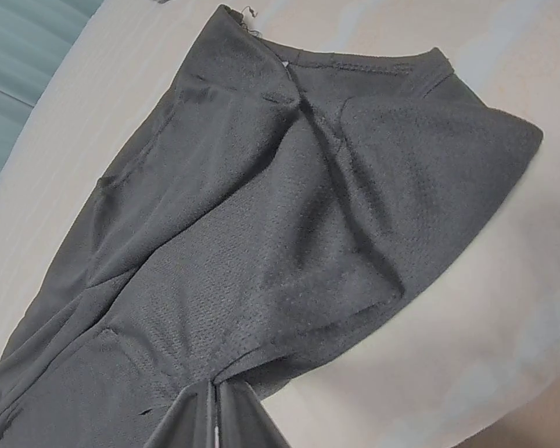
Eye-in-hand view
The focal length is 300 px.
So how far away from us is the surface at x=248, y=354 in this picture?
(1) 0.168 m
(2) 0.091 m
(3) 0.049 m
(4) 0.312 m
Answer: (2) 0.091 m
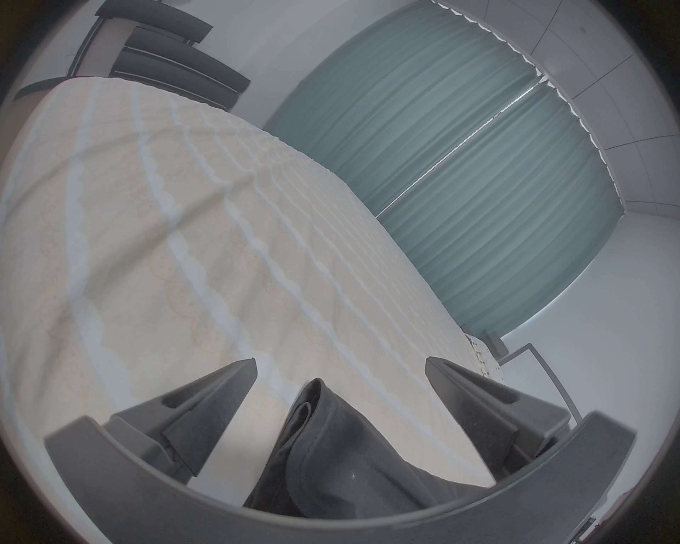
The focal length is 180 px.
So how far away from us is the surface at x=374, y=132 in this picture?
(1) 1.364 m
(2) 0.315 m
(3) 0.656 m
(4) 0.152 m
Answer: (1) 1.364 m
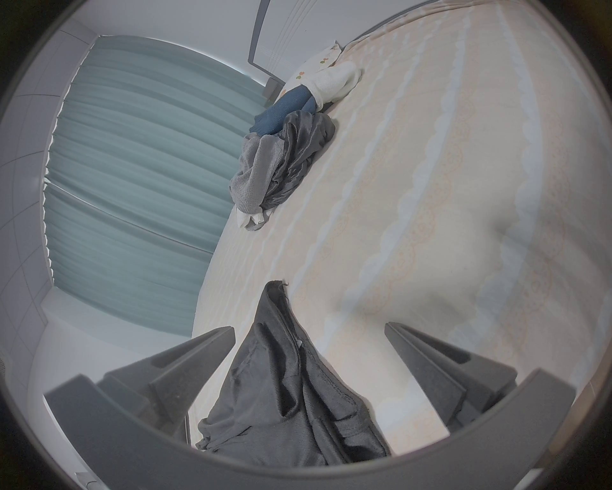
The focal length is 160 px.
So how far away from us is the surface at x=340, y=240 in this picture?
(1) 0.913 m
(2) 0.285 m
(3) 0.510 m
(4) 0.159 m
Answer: (4) 0.159 m
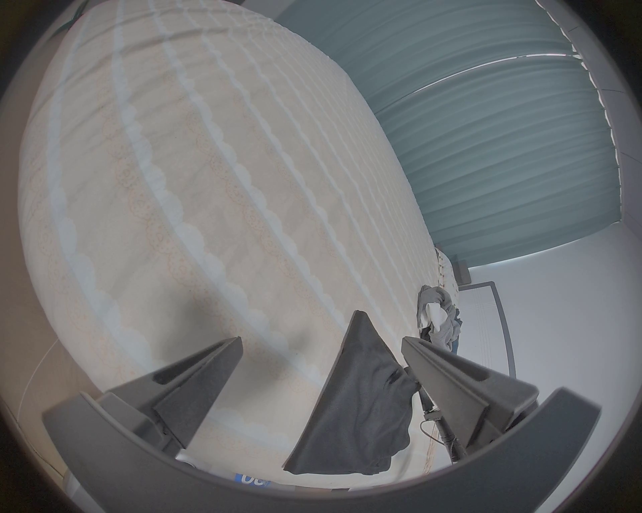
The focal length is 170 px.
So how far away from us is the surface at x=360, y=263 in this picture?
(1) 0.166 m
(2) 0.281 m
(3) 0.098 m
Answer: (2) 0.281 m
